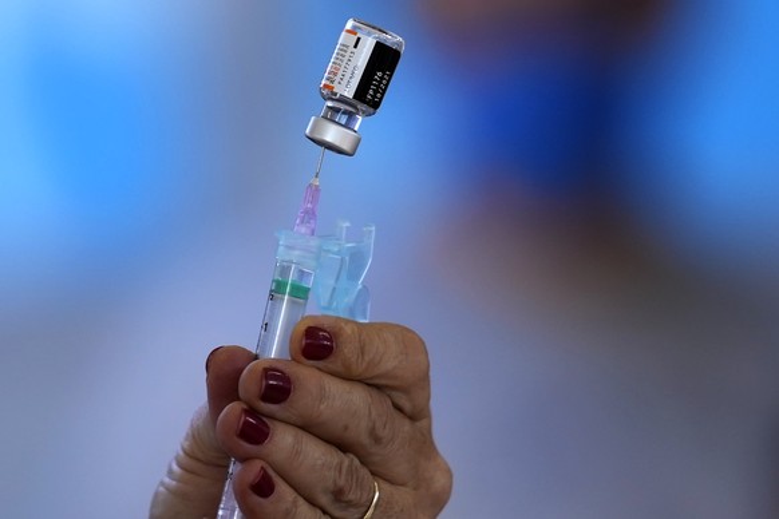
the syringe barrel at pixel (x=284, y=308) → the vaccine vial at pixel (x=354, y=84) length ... 6.1 cm
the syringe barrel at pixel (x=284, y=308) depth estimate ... 37.9 cm
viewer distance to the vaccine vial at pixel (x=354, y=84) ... 37.2 cm
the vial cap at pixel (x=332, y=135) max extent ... 1.4 cm
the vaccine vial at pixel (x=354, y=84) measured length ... 3.4 cm
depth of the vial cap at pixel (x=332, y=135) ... 37.5 cm
